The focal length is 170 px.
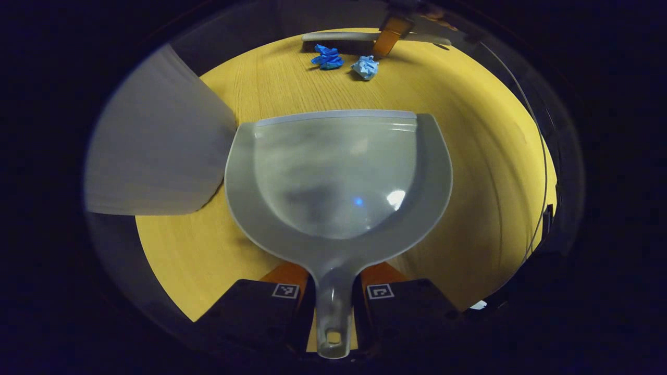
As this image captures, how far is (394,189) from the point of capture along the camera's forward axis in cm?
15.0

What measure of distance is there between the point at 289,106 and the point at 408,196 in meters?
0.18

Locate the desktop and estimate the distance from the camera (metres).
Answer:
(469, 156), 0.150 metres

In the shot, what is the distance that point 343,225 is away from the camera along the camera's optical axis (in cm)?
14.6

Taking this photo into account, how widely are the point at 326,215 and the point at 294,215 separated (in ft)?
0.10

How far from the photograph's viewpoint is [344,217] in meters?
0.15

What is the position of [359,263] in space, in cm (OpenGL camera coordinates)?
(1.8, -5.9, -10.5)

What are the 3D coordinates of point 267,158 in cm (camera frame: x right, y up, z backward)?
(-6.7, 3.7, -15.7)

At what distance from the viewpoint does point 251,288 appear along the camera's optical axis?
0.223 feet

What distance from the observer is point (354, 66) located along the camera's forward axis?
16.1cm

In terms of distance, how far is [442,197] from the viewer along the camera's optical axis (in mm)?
117

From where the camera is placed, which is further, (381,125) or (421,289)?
(381,125)

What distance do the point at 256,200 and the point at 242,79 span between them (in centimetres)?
25.8

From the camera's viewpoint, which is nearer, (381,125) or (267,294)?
(267,294)

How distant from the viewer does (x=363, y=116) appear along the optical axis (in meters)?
0.15

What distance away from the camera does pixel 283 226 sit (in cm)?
14.2

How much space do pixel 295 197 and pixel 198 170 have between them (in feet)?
0.33
